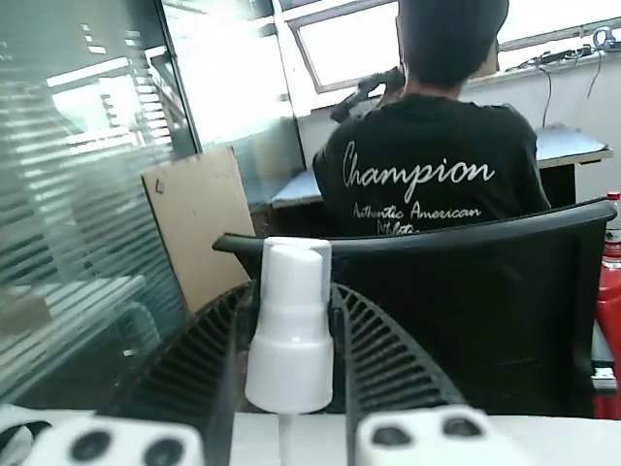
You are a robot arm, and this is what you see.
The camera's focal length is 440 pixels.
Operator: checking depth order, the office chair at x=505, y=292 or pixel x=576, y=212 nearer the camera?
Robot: The nearer one is pixel x=576, y=212.
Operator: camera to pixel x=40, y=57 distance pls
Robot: 90.8 cm.
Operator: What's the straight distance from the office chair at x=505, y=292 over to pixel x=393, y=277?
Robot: Somewhere around 13.2 cm.
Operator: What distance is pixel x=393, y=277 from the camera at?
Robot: Somewhere near 54.2 cm.
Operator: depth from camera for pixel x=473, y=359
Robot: About 59.5 cm from the camera.
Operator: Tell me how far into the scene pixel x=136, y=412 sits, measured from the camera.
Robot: Roughly 8.4 cm from the viewpoint.
